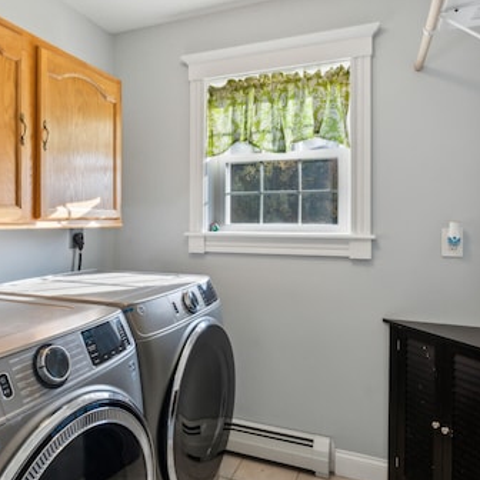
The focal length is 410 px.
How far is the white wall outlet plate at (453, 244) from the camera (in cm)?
188.6
